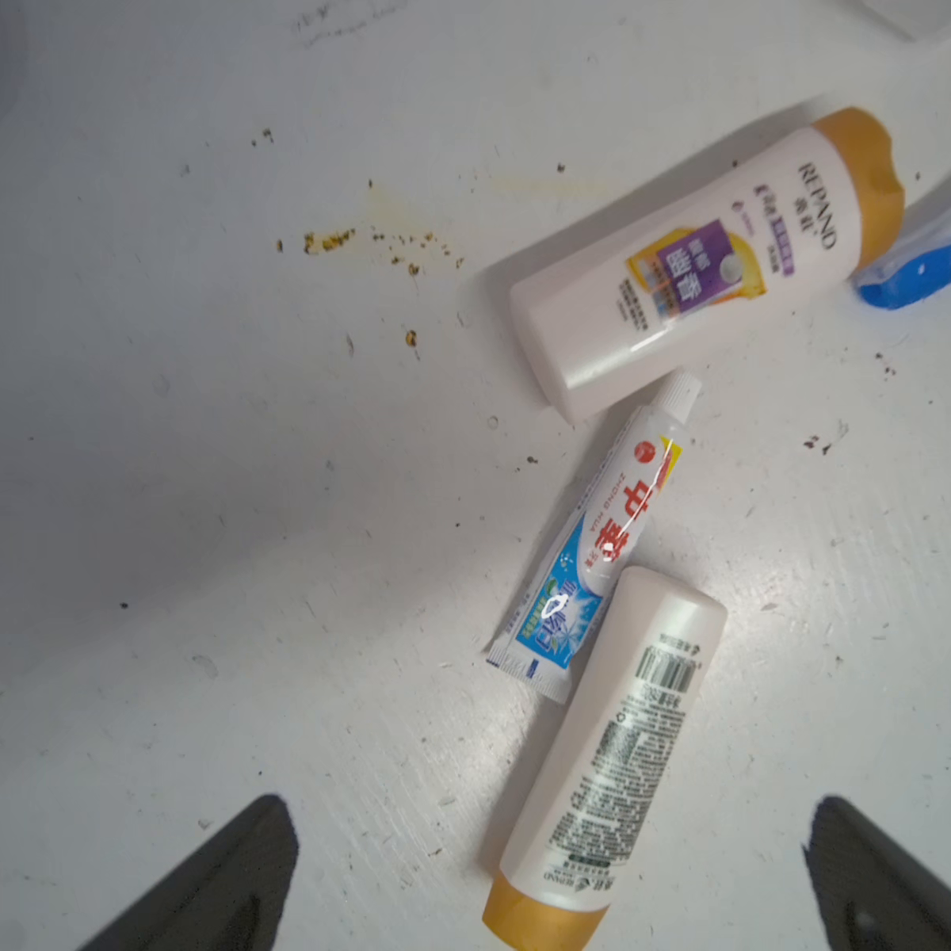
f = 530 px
Question: Advance the TCP 4 centimeters along its approach direction: would it remain short of the barcode-up tube near column 609, row 757?
Answer: Yes

Question: how far is the barcode-up tube near column 609, row 757 off the gripper centerline, left or right?
Answer: Right 2.5 centimeters

